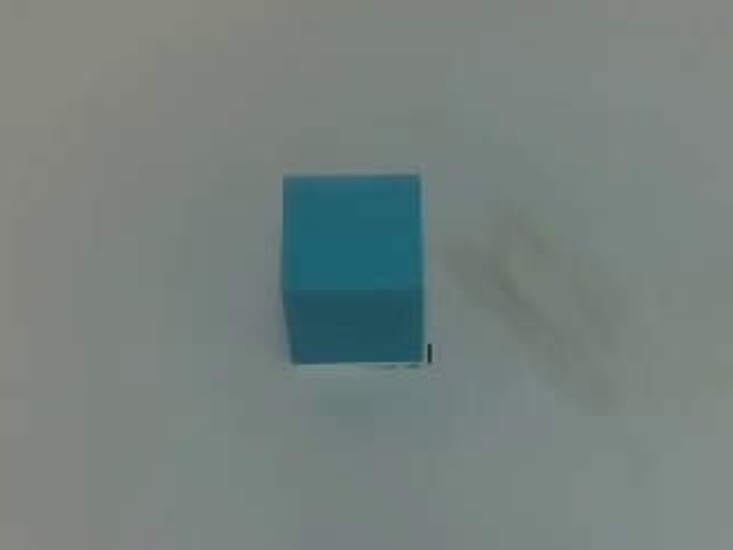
Say the depth of the matte cyan-blue cube @ (351, 265).
Approximately 0.375 m.

What's the camera's distance to the surface at (338, 544)?
The camera is 0.374 m from the surface at (338, 544).

the depth at the surface at (444, 370)?
Its depth is about 0.406 m.

Can you tell if the surface at (578, 279) is more than 0.9 m away from the camera?
no

